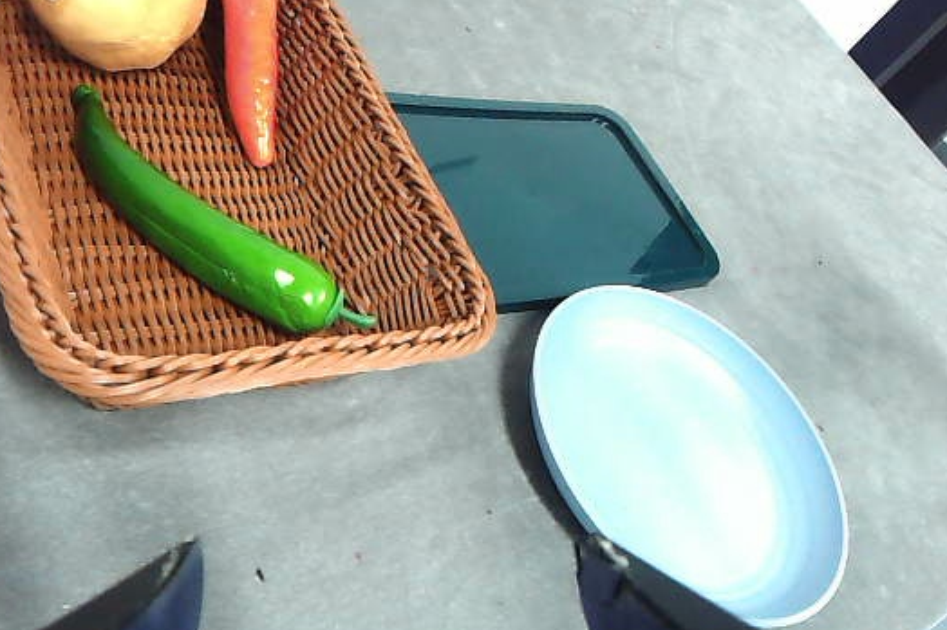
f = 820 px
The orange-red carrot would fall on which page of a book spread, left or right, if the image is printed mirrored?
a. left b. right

b

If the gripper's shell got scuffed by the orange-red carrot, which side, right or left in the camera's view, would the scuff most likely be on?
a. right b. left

b

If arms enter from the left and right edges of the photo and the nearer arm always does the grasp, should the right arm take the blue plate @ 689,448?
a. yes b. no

a

